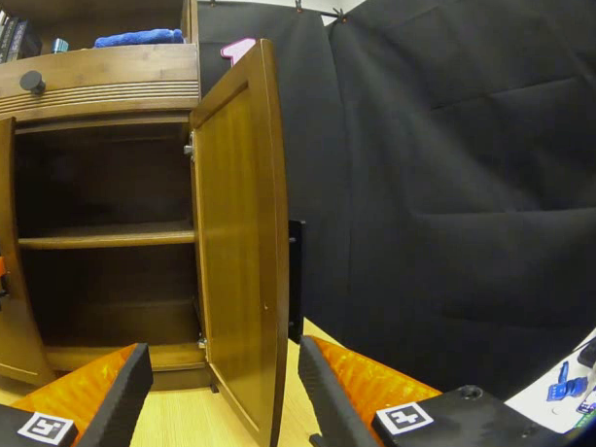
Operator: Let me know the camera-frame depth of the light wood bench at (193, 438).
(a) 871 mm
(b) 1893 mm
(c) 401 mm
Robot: c
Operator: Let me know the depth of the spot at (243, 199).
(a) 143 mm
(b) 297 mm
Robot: b
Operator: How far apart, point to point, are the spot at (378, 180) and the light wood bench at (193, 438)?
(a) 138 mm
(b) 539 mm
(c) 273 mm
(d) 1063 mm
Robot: d
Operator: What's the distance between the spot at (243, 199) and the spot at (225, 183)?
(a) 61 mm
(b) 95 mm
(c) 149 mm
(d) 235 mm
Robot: a
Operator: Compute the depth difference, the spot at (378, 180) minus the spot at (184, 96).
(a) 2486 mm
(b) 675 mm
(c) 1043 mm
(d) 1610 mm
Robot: b
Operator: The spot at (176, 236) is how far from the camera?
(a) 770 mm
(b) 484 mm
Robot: b
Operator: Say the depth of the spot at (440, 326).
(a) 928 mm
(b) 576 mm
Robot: a
